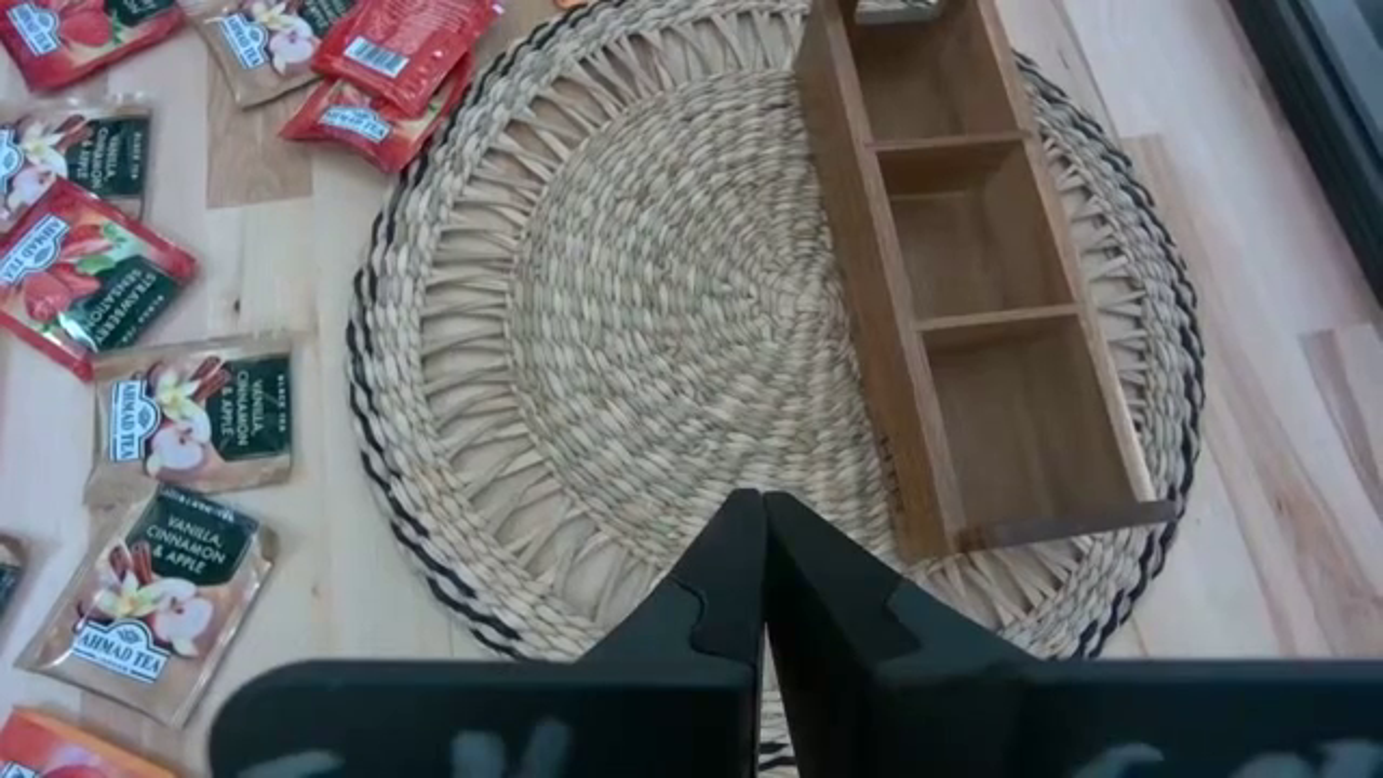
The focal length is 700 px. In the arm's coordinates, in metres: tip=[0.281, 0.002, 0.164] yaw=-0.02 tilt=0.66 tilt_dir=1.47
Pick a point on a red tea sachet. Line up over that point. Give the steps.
Red tea sachet: at (94, 273)
Going straight down, the gripper lands at: (693, 571)
Offset right in the image ~ -0.255 m
Offset up in the image ~ 0.119 m
Image right, in the arm's axes = (cos(yaw), sin(yaw)) = (cos(-0.02), sin(-0.02)) = (1.000, -0.020)
Image up, in the arm's axes = (-sin(yaw), cos(yaw)) = (0.020, 1.000)
Move = offset right * image right + offset up * image up = -0.255 * (1.000, -0.020) + 0.119 * (0.020, 1.000) = (-0.253, 0.124) m
Target = tip + move = (0.281, 0.002) + (-0.253, 0.124) = (0.028, 0.126) m
Length of the move = sqrt((-0.253)**2 + 0.124**2) = 0.282 m
Lined up already (within 0.02 m)? 0.282 >= 0.02, so no
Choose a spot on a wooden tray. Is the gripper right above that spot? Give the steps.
Wooden tray: at (986, 366)
Going straight down, the gripper lands at: (693, 571)
Offset right in the image ~ 0.124 m
Offset up in the image ~ 0.086 m
Image right, in the arm's axes = (cos(yaw), sin(yaw)) = (cos(-0.02), sin(-0.02)) = (1.000, -0.020)
Image up, in the arm's axes = (-sin(yaw), cos(yaw)) = (0.020, 1.000)
Move = offset right * image right + offset up * image up = 0.124 * (1.000, -0.020) + 0.086 * (0.020, 1.000) = (0.126, 0.084) m
Target = tip + move = (0.281, 0.002) + (0.126, 0.084) = (0.407, 0.086) m
Length of the move = sqrt(0.126**2 + 0.084**2) = 0.151 m
Lined up (within 0.02 m)? 0.151 >= 0.02, so no
